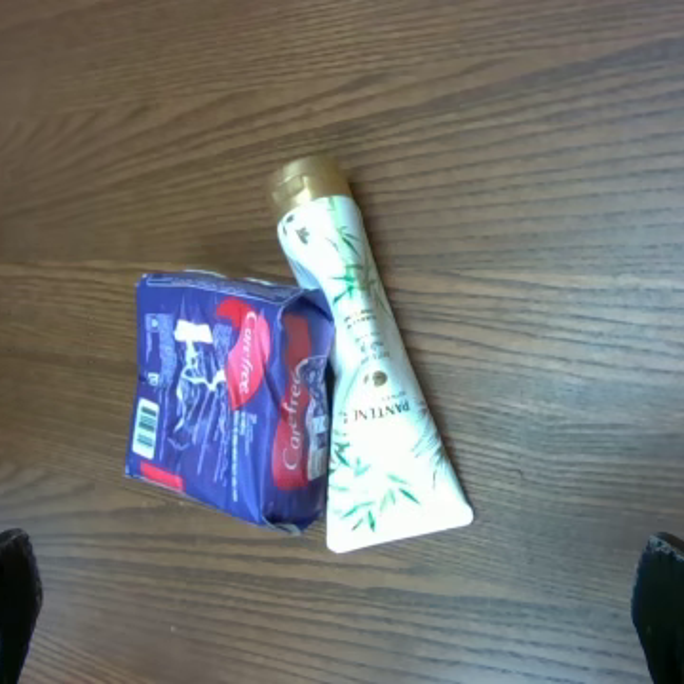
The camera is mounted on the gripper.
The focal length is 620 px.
Input: Does moving the white tube @ (396, 500) a short way to the left in the image take it farther from the barcode @ (145, 409)?
A: yes
B: no
Output: B: no
Input: If a sideways scanning beam hits the barcode @ (145, 409) after the white tube @ (396, 500), is it travelling toward the left or right?
A: right
B: left
Output: B: left
